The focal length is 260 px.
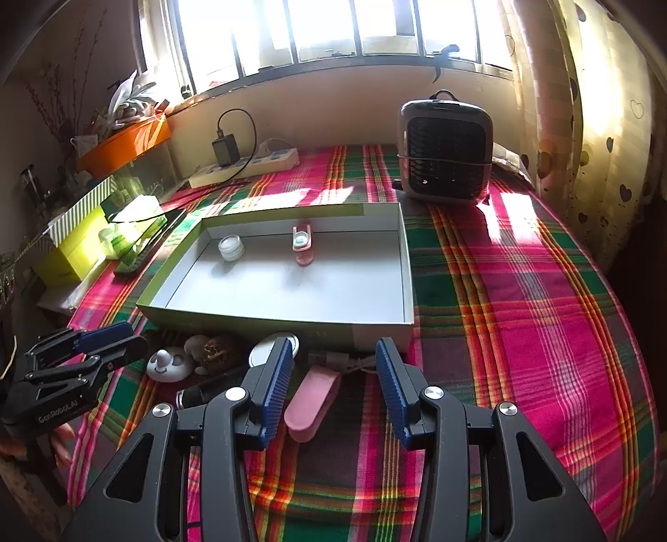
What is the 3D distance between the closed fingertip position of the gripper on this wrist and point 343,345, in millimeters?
39

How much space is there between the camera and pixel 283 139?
0.537 metres

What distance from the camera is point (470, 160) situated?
0.786 ft

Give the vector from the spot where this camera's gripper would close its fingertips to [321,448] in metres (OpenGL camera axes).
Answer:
(-0.007, -0.065, -0.002)

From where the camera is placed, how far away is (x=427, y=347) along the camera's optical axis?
0.170 metres

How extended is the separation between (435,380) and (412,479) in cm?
6.8

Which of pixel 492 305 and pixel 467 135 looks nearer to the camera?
pixel 492 305

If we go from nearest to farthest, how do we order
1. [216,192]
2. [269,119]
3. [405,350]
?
[405,350], [216,192], [269,119]

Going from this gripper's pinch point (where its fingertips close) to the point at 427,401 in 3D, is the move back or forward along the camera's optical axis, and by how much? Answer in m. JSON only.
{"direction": "back", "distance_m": 0.056}

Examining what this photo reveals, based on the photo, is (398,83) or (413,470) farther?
(398,83)

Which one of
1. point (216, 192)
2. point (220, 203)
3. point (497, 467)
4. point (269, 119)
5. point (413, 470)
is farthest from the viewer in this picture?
point (269, 119)

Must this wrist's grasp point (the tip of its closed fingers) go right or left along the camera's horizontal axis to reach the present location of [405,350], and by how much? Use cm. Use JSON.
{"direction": "right", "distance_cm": 4.9}

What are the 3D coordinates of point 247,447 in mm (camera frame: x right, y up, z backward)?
(-26, -53, -65)

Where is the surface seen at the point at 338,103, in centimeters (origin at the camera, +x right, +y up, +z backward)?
(1.5, 38.8, -46.9)

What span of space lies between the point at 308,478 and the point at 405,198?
32.3 cm

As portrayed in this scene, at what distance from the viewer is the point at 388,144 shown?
51.5cm

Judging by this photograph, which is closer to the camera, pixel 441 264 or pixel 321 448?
pixel 321 448

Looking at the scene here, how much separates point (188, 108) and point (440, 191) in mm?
635

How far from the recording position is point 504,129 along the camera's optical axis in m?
0.424

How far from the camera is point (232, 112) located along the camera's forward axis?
492 millimetres

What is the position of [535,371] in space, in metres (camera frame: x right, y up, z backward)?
(0.150, -0.067, -0.136)

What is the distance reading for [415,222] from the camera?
0.280 metres

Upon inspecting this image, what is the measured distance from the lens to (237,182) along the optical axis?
0.466 m

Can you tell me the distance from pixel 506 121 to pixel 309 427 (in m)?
0.681

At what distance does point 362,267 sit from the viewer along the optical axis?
0.235 meters

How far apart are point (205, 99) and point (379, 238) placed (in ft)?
1.928

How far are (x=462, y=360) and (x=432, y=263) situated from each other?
3.97 inches
